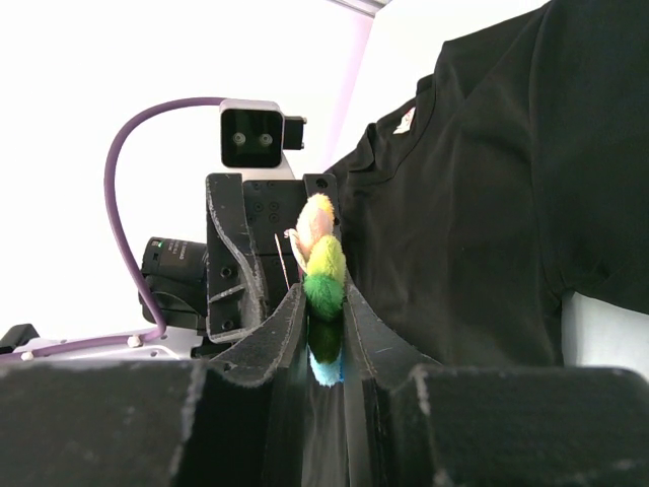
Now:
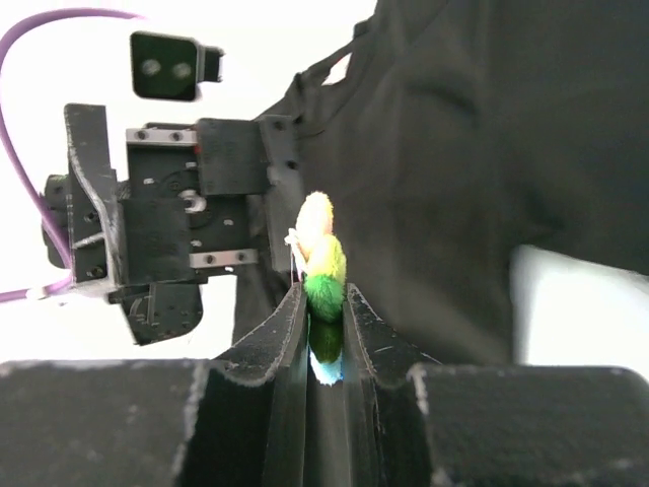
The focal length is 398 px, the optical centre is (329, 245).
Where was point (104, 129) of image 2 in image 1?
moved
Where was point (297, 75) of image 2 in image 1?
[369, 127]
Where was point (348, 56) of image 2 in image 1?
[414, 108]
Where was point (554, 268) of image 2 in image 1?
[601, 316]
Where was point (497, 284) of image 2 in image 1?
[543, 330]
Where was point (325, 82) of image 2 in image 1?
[395, 131]
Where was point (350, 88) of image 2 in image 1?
[415, 137]
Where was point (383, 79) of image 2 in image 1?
[443, 129]
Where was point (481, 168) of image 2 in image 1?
[529, 214]
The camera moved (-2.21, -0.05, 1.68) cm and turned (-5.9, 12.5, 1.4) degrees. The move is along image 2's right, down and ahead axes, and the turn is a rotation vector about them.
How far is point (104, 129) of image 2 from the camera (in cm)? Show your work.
Same point in image 1: it moved, so can't triangulate
Depth ≈ 21.7 cm
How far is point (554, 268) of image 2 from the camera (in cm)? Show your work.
Same point in image 1: (601, 316)
Lens distortion: small
With the camera's turn undone = (601, 316) rotated by (5.9, -12.5, -1.4) degrees = (487, 264)
Shift in x = 487 - 554 = -67 px
Pixels from centre = 487 - 329 = 158 px
Depth = (focal length * move right - pixels from centre * move ahead) / shift = (398 * (-2.21) - 158 * 1.68) / (-67) = (-879.58 - 265.44) / (-67) = -1145.02 / (-67) = 17.1 cm
